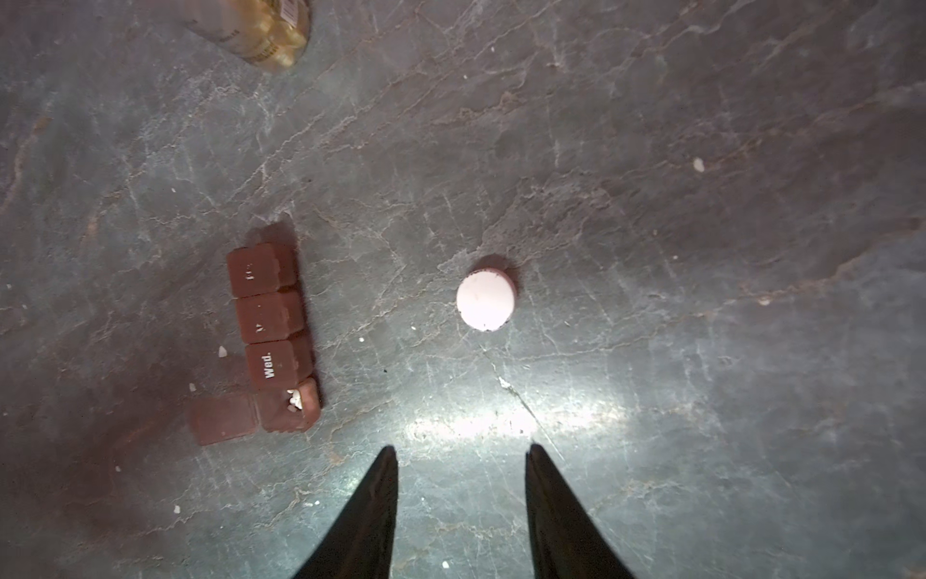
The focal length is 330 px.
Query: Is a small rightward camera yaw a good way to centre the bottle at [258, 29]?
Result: No.
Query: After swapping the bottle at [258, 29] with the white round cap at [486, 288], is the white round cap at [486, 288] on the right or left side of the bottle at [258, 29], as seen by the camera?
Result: Left.
